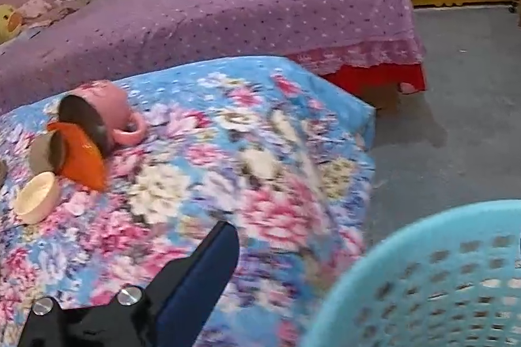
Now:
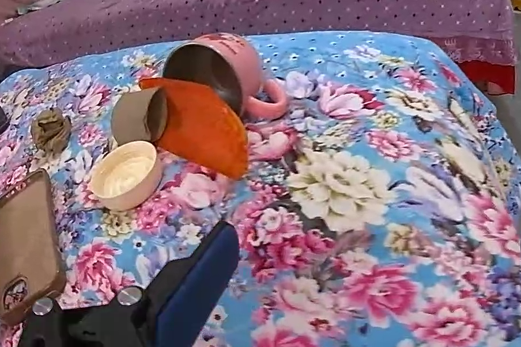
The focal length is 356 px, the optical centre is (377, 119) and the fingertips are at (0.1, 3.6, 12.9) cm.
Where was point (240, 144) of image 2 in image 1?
[99, 167]
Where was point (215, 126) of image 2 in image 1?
[86, 155]
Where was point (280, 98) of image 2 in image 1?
[140, 127]
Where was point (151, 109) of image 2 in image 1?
[52, 147]
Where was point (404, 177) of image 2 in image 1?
[200, 180]
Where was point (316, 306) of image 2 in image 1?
[127, 275]
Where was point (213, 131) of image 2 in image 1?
[86, 159]
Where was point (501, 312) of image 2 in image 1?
[243, 283]
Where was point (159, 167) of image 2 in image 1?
[57, 190]
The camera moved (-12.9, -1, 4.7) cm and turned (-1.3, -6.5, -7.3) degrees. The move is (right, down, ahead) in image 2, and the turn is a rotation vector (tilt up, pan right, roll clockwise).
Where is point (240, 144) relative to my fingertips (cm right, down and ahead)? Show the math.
Match in image 1: (99, 167)
Lens distortion: too large to triangulate
Depth by eye ≈ 22.1 cm
Right of the camera ≈ -9.0 cm
Down from the camera ≈ 1.6 cm
Offset = (right, down, depth) - fingertips = (-9.0, 1.6, 22.1) - (0.1, 3.6, 12.9) = (-9.1, -2.0, 9.2) cm
Between the fingers? no
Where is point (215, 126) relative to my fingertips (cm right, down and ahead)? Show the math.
Match in image 1: (86, 155)
Lens distortion: too large to triangulate
Depth by eye ≈ 22.8 cm
Right of the camera ≈ -11.2 cm
Down from the camera ≈ 0.5 cm
Offset = (right, down, depth) - fingertips = (-11.2, 0.5, 22.8) - (0.1, 3.6, 12.9) = (-11.3, -3.1, 9.9) cm
Between the fingers? no
